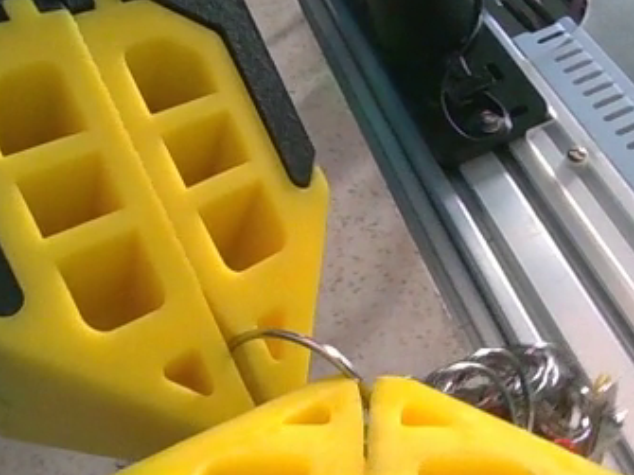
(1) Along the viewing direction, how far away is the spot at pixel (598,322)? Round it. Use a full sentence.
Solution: The scene depth at the spot at pixel (598,322) is 33 cm.
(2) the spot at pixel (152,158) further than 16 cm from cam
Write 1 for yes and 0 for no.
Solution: 0
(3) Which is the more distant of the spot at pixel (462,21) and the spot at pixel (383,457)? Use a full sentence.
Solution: Between the spot at pixel (462,21) and the spot at pixel (383,457), the more distant from the lens is the spot at pixel (462,21).
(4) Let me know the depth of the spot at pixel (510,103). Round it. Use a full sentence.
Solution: The camera is separated from the spot at pixel (510,103) by 41 cm.
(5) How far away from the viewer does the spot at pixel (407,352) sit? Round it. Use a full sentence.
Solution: The camera's distance to the spot at pixel (407,352) comes out to 35 cm.
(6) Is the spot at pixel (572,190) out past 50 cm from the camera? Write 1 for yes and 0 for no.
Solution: 0
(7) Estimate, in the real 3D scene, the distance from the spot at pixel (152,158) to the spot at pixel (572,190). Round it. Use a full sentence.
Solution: A straight line from the spot at pixel (152,158) to the spot at pixel (572,190) would be 32 cm long.
